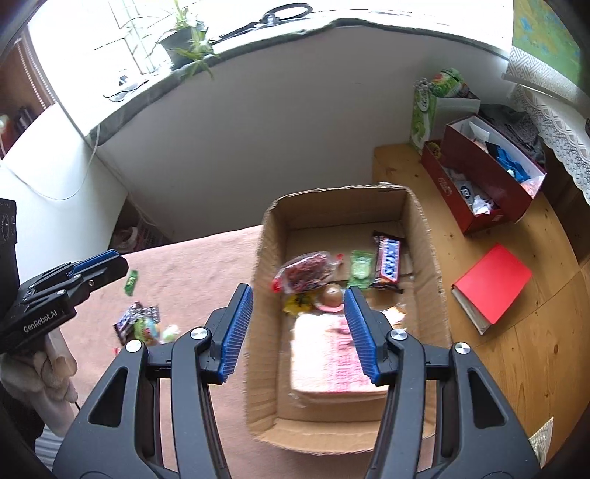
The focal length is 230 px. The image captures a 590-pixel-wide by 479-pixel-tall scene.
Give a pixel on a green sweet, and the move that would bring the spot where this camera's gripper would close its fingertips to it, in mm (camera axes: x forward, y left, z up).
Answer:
(360, 266), offset (119, -71, -2)

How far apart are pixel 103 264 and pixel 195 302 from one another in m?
0.171

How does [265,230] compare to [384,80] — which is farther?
[384,80]

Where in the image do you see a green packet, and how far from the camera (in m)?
(131, 281), 0.320 m

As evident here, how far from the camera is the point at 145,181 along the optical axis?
0.713m

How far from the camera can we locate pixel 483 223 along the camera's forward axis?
448 mm

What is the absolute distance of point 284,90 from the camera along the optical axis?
53.4cm

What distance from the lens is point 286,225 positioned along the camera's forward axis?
29.7 centimetres

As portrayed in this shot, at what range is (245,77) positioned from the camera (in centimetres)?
48.5

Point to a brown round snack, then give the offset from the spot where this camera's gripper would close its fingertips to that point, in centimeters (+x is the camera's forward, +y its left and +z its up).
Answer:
[332, 294], offset (9.6, -3.6, -2.7)

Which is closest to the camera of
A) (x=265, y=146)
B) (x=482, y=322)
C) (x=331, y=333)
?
(x=331, y=333)

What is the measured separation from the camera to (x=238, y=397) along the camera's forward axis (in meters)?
0.205

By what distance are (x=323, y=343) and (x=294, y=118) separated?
61.3cm

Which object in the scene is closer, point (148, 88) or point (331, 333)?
point (331, 333)

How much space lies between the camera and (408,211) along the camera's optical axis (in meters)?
0.242

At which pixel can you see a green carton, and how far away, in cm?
(424, 110), 53.9 cm

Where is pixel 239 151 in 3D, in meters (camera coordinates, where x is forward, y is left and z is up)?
(0.688, 0.185, 0.261)

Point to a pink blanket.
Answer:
[191, 273]

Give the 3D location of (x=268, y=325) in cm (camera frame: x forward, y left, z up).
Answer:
(21.7, 2.8, -9.5)

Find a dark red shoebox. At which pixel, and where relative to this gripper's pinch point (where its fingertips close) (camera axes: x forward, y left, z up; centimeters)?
(486, 173), offset (28.2, -48.2, 18.7)

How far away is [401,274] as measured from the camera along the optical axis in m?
0.238

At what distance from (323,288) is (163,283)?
25.0 centimetres

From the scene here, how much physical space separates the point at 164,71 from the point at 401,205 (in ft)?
2.961
